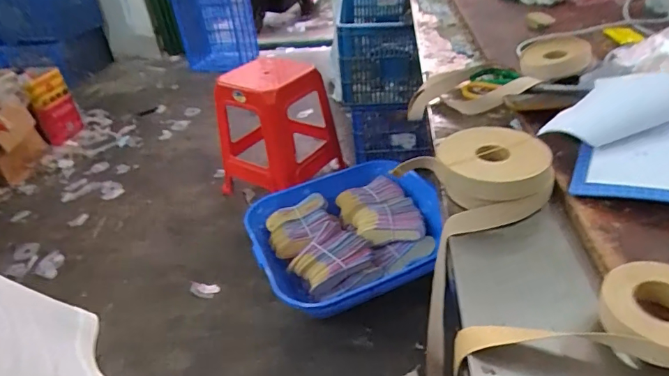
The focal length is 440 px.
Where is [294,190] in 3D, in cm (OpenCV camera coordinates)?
(-13.7, 0.9, 153.2)

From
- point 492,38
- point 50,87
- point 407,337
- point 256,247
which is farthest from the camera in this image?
point 50,87

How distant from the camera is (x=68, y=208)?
1.94m

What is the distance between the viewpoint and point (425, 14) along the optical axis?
1.21 metres

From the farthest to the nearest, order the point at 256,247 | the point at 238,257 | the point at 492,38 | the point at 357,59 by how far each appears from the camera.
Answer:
the point at 357,59, the point at 238,257, the point at 256,247, the point at 492,38

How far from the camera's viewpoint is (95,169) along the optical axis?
7.157ft

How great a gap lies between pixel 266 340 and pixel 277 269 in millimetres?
228

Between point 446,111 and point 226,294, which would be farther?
point 226,294

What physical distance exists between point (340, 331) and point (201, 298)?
1.565 feet

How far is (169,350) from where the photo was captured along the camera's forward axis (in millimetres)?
1293

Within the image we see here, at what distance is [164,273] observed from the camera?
1.53m

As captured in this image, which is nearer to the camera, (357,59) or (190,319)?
(190,319)

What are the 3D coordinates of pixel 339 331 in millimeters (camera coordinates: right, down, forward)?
(14, 397, 1245)

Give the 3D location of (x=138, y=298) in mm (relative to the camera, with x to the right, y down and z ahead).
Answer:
(-636, 359, 1466)

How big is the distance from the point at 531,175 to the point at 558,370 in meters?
0.20

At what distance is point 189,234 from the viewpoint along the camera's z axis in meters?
1.69

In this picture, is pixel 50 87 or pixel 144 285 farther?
pixel 50 87

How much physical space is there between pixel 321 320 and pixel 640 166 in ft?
3.15

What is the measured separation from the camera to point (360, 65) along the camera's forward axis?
63.71 inches

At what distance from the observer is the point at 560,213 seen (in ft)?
1.63

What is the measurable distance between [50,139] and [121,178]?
0.61m

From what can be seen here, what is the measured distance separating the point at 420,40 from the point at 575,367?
846mm

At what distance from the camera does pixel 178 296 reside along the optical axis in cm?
144.7
